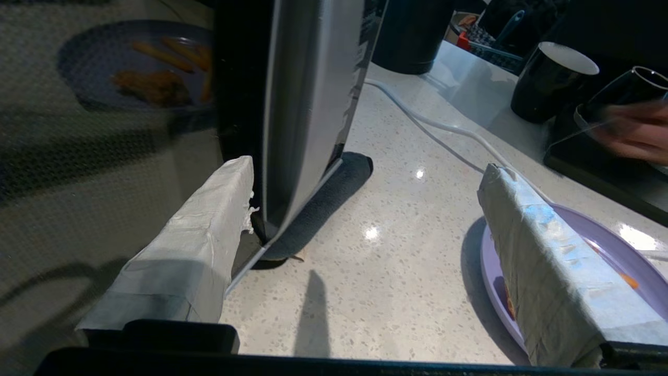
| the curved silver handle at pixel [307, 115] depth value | 140 mm |
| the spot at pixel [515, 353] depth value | 276 mm |
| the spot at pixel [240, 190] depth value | 115 mm |
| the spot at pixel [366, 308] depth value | 277 mm |
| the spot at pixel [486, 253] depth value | 313 mm |
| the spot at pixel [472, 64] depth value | 637 mm |
